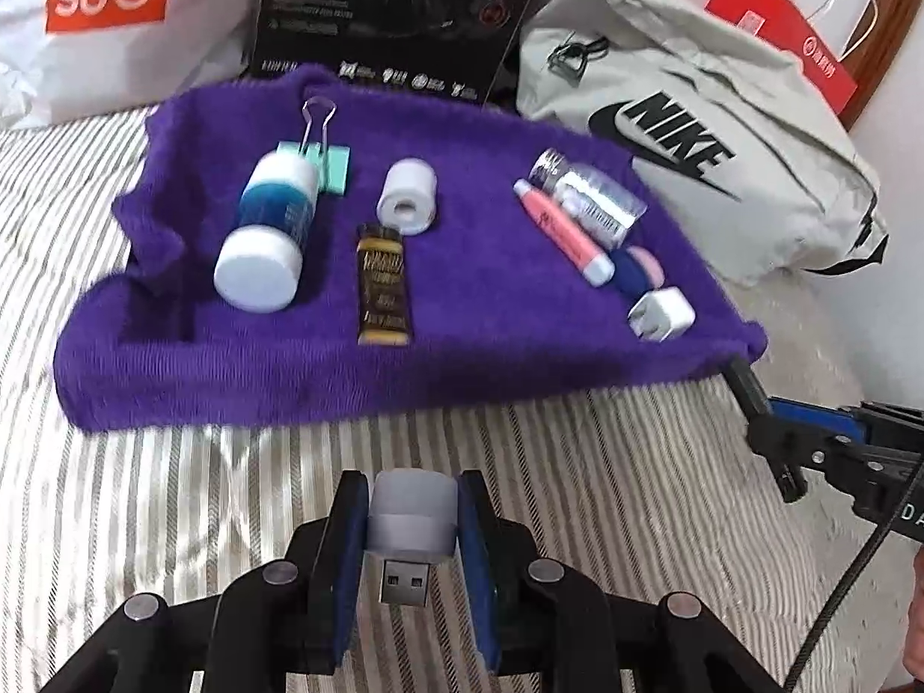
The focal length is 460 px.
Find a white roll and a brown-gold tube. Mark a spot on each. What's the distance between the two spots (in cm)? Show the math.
White roll: pixel (409, 195), depth ≈ 22.3 cm
Brown-gold tube: pixel (383, 286), depth ≈ 20.4 cm
Gap in the image plane ≈ 5.2 cm
Depth gap = 22.3 − 20.4 = 1.9 cm
Straight-line distance = √(gap in the image plane² + depth gap²) = √(5.2² + 1.9²) = 5.5 cm
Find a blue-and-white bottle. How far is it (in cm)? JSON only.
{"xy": [266, 226], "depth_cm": 17.4}
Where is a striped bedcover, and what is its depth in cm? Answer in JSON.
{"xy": [43, 447], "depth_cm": 13.7}
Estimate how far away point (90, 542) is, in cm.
12.7
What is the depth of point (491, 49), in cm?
31.8
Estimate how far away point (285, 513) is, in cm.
15.5
